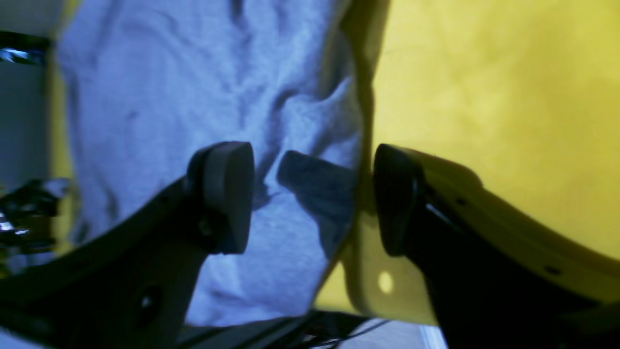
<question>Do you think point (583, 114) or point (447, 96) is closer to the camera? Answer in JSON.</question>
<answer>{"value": "point (583, 114)"}</answer>
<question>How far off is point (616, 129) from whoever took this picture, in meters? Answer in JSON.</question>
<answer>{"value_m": 0.068}</answer>
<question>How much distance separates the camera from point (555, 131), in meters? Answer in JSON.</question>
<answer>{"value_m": 0.075}</answer>
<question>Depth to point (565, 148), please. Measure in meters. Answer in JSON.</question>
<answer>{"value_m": 0.074}</answer>
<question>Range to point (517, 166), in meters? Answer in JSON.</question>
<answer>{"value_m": 0.081}</answer>
